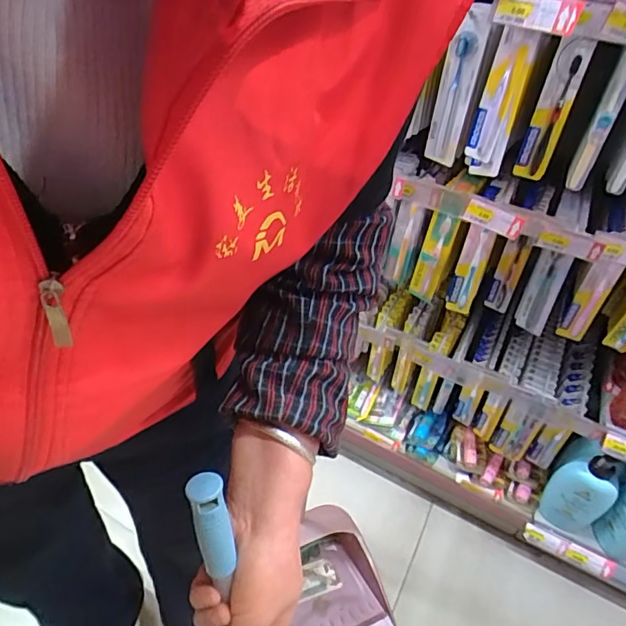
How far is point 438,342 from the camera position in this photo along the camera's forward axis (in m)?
1.074

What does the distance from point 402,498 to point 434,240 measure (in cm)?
67.6

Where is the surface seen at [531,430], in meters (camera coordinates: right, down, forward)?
(0.461, 0.248, 1.018)

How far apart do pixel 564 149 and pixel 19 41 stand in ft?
3.016

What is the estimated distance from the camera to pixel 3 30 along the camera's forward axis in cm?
15.2

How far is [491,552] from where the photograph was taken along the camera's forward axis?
1.129 m

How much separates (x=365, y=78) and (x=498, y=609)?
1.151 m

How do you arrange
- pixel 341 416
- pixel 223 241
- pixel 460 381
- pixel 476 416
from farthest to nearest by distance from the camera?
pixel 476 416
pixel 460 381
pixel 341 416
pixel 223 241

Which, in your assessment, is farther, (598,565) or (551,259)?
(598,565)

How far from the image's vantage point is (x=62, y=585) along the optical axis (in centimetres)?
77.3

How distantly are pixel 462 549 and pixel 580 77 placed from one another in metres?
1.009

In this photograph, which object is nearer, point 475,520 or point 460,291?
point 460,291

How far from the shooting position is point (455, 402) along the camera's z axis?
1179mm

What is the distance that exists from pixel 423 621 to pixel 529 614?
0.230 metres

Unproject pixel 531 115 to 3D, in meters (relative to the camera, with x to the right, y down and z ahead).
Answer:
(0.354, -0.320, 0.780)

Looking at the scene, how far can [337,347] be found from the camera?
38.5 cm

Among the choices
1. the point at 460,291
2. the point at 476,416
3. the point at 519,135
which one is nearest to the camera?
the point at 519,135

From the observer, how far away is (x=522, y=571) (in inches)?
43.36

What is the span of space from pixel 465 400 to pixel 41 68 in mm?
1119

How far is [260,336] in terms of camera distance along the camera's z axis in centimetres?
38.4

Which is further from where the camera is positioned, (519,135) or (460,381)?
(460,381)

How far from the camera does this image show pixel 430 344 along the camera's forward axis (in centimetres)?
108.8

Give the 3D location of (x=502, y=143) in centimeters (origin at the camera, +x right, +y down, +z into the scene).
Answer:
(29.6, -26.4, 75.0)
